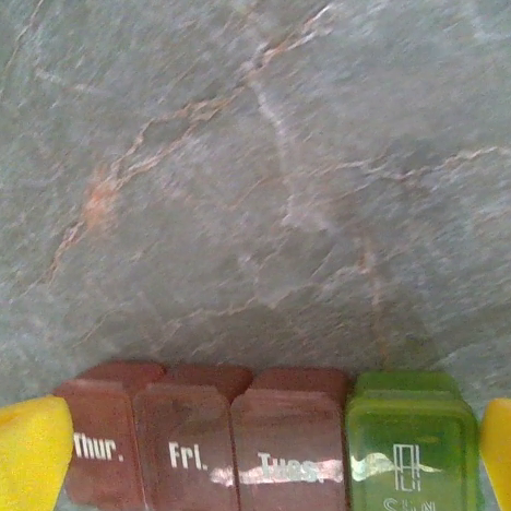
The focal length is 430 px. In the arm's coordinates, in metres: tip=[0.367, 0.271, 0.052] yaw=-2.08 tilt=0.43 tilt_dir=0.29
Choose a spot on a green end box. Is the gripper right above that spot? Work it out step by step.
Green end box: at (410, 420)
Spot straight below the gripper: (293, 392)
Gap right in the image ≈ 0.028 m
Gap up in the image ≈ -0.001 m
Image right, in the arm's axes = (cos(yaw), sin(yaw)) = (cos(-2.08), sin(-2.08)) = (-0.487, -0.873)
Image up, in the arm's axes = (-sin(yaw), cos(yaw)) = (0.873, -0.487)
Move = gap right × image right + gap up × image up = 0.028 × (-0.487, -0.873) + (-0.001) × (0.873, -0.487) = (-0.015, -0.024) m
Target = tip + move = (0.367, 0.271) + (-0.015, -0.024) = (0.352, 0.247) m
Distance to move = √((-0.015)² + (-0.024)²) = 0.028 m
Lined up (within 0.02 m)? 0.028 ≥ 0.02, so no
